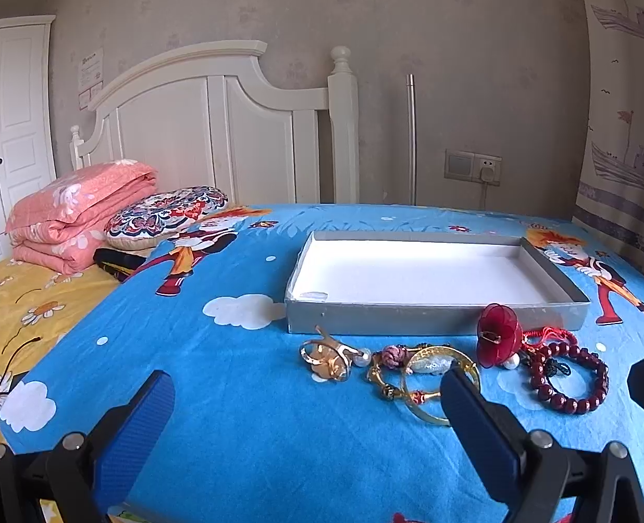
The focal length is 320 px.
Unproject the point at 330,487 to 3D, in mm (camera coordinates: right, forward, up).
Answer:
(6, 138, -118)

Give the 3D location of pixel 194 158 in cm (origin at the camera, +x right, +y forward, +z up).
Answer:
(-46.8, 109.0, 39.0)

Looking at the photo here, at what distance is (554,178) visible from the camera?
760mm

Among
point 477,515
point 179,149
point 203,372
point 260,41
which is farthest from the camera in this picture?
point 179,149

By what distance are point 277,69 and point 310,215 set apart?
2.228 ft

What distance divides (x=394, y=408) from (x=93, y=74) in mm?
1926

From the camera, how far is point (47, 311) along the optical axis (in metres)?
0.58

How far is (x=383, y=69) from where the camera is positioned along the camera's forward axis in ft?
2.70

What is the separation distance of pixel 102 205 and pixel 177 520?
111.6cm

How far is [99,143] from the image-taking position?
1240 millimetres

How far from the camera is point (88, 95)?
4.011 ft

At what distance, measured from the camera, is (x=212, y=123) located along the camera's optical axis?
101.5 cm

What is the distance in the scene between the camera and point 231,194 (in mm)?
1094

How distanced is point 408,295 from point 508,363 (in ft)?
0.41

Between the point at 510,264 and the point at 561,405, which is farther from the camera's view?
the point at 510,264

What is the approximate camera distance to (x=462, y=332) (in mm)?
248

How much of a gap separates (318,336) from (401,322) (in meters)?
0.07

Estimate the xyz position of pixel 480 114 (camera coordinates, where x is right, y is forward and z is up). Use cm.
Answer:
(45.9, 78.0, 43.0)

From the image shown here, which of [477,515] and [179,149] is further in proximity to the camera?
[179,149]

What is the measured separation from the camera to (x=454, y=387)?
93 mm

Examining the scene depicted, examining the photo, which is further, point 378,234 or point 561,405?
point 378,234

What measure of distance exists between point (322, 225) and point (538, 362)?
38.7 centimetres

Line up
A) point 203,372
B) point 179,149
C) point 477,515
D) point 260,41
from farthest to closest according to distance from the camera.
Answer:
point 179,149
point 260,41
point 203,372
point 477,515
